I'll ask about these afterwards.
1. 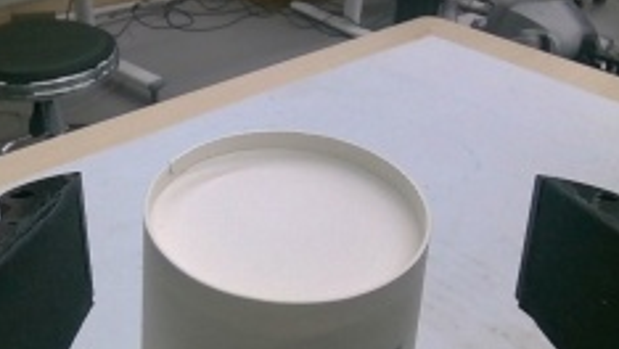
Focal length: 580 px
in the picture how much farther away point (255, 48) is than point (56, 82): 122.8 cm
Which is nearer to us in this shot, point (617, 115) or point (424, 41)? point (617, 115)
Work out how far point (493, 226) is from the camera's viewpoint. 40.4 cm
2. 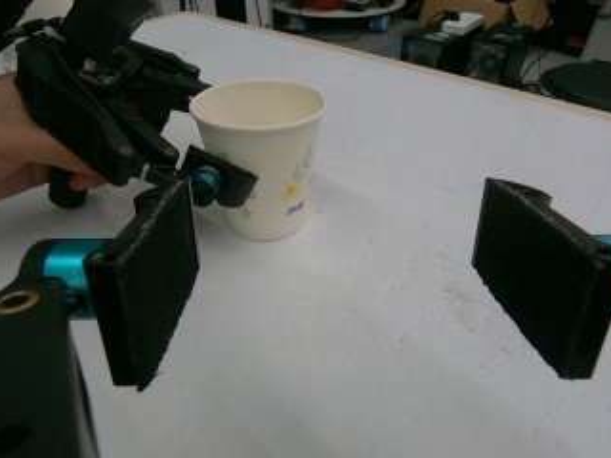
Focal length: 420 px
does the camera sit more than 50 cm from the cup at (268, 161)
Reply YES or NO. NO
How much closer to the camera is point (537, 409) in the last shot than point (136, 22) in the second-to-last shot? 223.4 cm
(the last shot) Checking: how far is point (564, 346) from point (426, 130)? 31.9 cm
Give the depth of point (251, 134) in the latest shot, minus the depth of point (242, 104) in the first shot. -31.3 cm
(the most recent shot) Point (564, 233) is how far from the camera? 7.8 cm
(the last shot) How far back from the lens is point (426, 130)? 37.1 cm
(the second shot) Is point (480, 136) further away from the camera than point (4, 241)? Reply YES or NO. YES
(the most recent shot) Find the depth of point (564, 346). 7.8 cm
